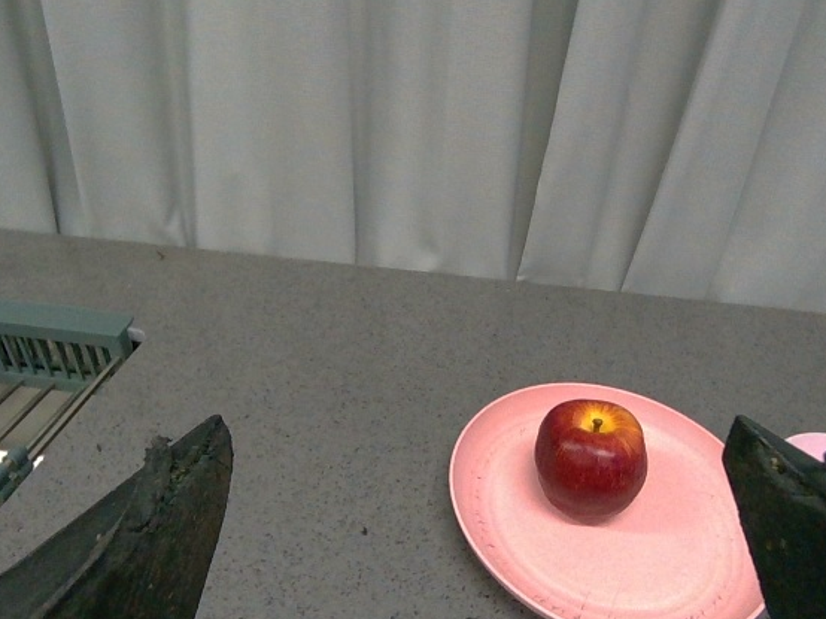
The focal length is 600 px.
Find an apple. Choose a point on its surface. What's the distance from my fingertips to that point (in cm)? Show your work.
Where the fingertips would meet: pixel (478, 434), depth ≈ 10.2 cm
Apple: pixel (589, 445), depth ≈ 39.5 cm
Ahead = object depth - fingertip depth = 39.5 - 10.2 = 29.3 cm
Right of the fingertips ≈ 10.4 cm
Down from the fingertips ≈ 6.0 cm
Total distance = √(ahead² + right² + down²) = √(29.3² + 10.4² + 6.0²) = 31.7 cm
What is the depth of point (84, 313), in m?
0.619
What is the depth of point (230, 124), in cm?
68.5
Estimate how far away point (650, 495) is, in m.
0.451
